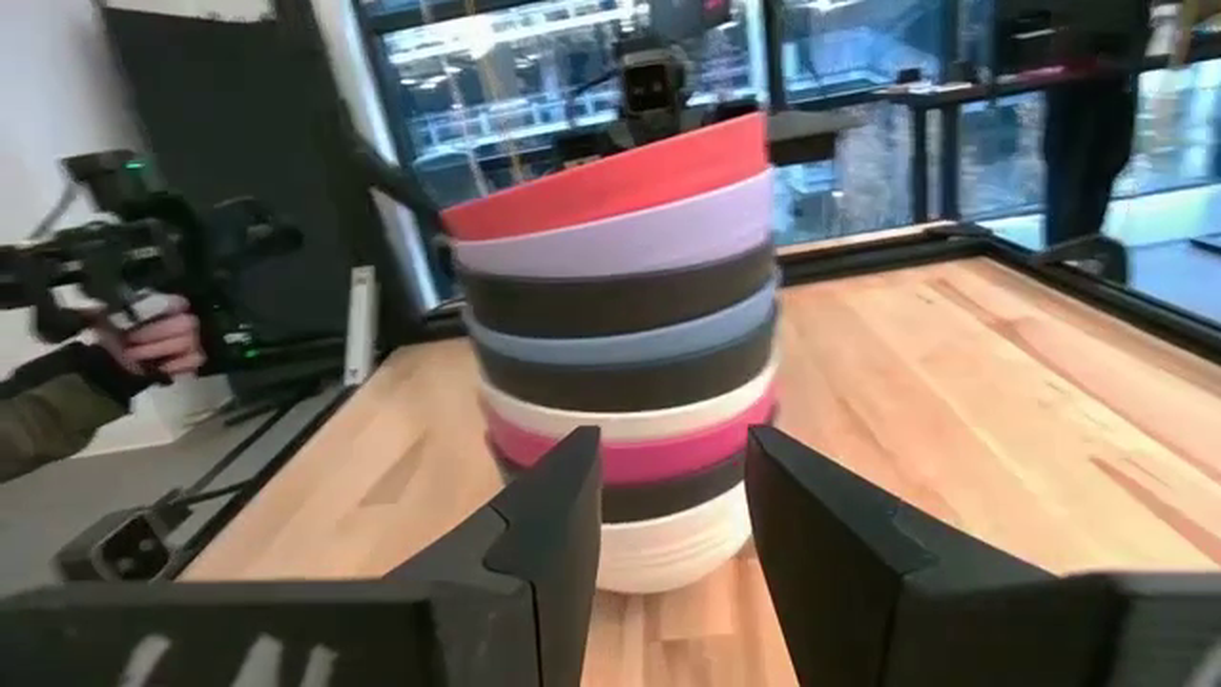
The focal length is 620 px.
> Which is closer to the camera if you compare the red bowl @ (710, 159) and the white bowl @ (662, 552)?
The red bowl
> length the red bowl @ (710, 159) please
12.6 centimeters
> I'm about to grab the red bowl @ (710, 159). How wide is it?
1.8 centimeters
